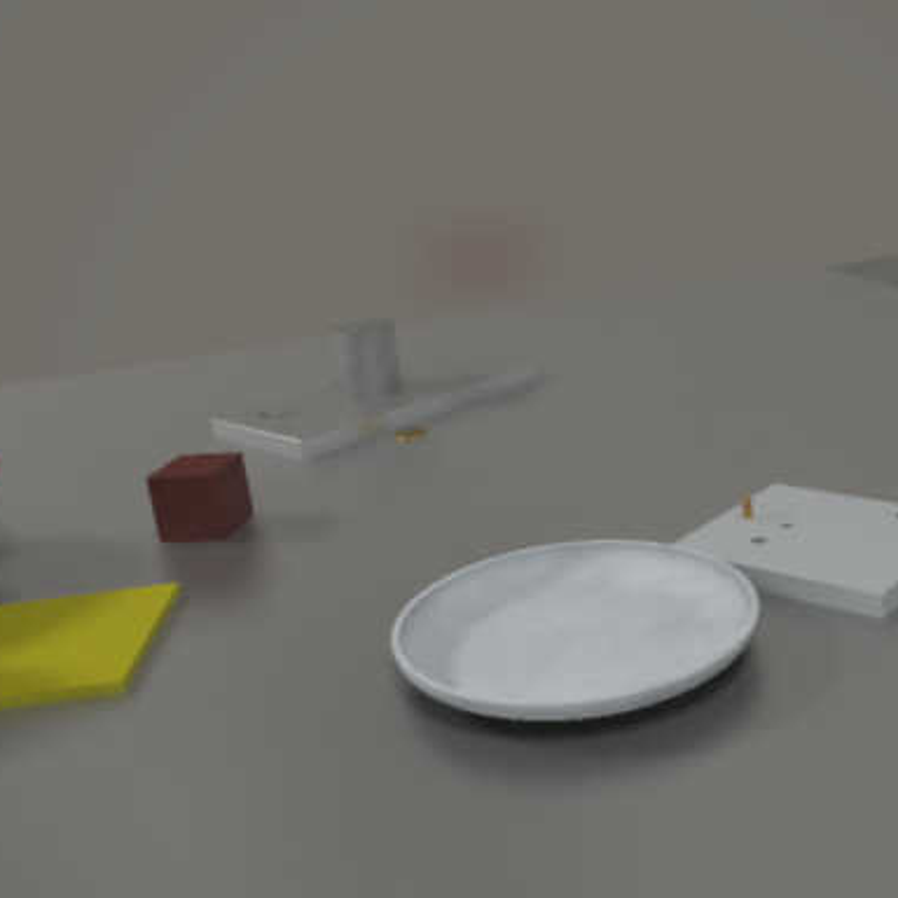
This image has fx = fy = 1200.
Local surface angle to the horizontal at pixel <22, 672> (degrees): 0
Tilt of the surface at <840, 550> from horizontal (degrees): 0
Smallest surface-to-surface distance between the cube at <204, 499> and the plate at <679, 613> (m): 0.174
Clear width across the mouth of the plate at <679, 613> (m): 0.136
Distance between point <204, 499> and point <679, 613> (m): 0.276
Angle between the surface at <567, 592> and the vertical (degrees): 88
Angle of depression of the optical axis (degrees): 17
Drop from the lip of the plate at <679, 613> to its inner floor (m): 0.013
